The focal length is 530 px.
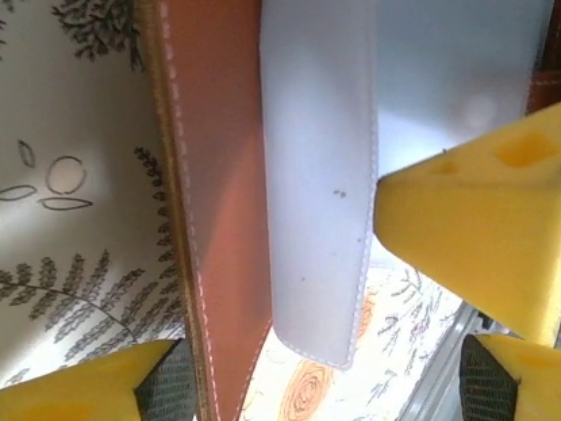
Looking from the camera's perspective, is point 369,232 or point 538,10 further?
point 538,10

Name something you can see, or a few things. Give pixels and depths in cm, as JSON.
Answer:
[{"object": "pale inner pocket", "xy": [315, 153], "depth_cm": 10.6}, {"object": "light blue card", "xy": [464, 31], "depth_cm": 13.7}]

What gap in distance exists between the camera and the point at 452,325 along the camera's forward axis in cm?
38.6

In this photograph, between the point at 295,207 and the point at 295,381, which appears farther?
the point at 295,381

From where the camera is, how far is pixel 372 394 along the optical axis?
271mm

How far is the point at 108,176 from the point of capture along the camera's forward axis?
10.4 centimetres

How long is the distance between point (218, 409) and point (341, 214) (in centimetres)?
4.4

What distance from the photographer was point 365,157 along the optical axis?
0.100 metres

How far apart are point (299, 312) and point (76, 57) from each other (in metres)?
0.073

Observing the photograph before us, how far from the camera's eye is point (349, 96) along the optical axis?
9.8cm

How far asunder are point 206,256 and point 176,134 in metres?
0.024

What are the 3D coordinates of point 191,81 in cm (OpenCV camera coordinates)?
(-1.4, -2.1, 8.4)

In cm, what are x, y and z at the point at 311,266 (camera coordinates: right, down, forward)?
(0.7, 1.2, 11.8)

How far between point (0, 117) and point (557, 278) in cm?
9.5

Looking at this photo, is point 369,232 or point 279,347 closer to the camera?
point 369,232

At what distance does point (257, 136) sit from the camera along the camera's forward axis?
0.109m

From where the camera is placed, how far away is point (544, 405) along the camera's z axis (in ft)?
0.211

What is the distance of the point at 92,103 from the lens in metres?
0.096
